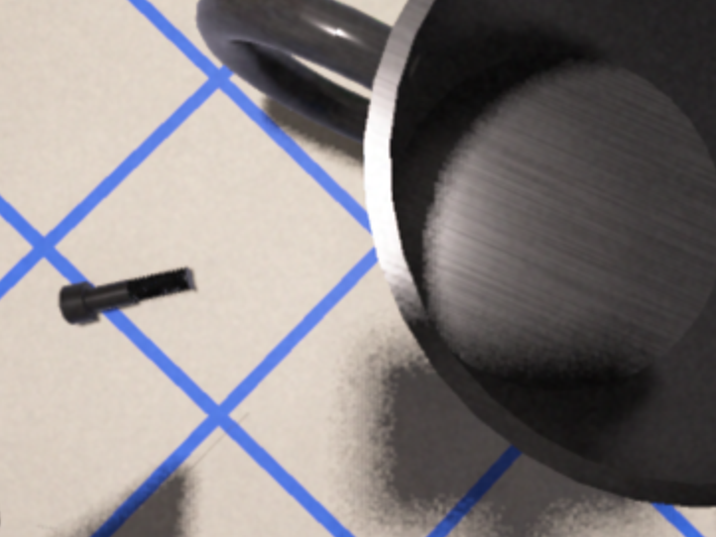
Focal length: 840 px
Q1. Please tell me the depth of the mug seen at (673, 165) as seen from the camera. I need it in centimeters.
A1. 20

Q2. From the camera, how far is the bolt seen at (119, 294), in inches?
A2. 8

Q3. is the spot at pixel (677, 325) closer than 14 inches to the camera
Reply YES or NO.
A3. YES

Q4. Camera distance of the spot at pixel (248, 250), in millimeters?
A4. 206

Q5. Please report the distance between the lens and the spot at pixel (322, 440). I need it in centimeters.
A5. 20

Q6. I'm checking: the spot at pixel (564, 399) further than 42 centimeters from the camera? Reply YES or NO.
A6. NO

